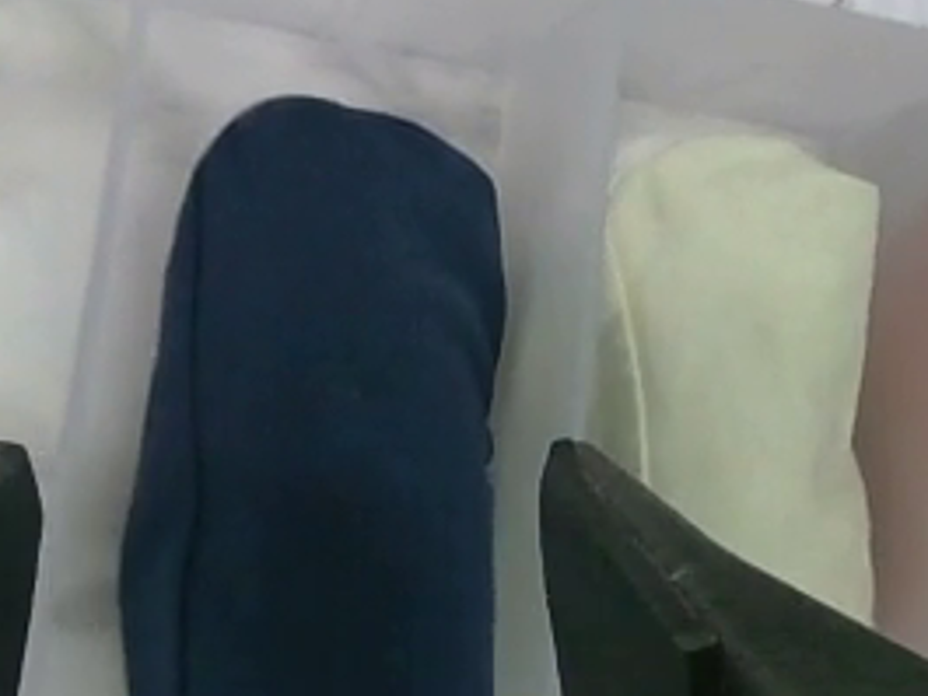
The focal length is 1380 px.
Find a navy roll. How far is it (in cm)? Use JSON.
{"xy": [306, 540], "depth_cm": 20.1}
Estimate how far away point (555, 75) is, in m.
0.24
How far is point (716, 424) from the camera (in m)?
0.22
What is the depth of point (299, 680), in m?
0.20
